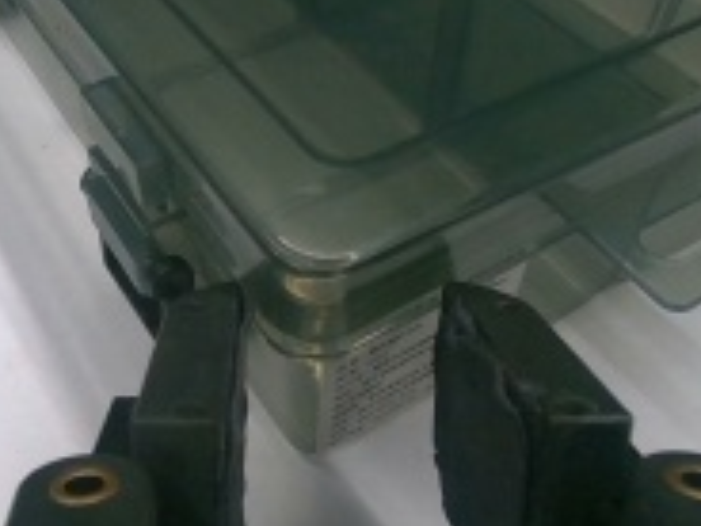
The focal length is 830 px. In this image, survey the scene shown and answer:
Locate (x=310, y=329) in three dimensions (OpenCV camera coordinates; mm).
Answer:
(-5, 8, 99)

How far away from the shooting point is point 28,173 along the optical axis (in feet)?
0.55

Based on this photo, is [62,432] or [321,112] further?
[321,112]

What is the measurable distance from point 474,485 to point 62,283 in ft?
0.31

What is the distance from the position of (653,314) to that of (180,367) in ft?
0.34

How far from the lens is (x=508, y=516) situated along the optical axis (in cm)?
7.5

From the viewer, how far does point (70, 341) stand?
0.460 feet

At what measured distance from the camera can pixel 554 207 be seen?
111 mm

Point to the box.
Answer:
(455,51)

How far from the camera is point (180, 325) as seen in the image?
0.08m

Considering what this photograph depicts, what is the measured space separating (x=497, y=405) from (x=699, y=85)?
66 millimetres

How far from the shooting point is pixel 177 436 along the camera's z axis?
0.07 metres

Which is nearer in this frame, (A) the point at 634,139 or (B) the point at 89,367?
(A) the point at 634,139

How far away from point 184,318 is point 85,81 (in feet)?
0.18

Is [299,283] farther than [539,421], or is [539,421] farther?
[299,283]

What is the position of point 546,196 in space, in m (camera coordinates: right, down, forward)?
(0.024, -0.008, 0.107)

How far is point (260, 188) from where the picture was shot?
0.328ft

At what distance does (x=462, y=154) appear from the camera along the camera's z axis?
10.6cm
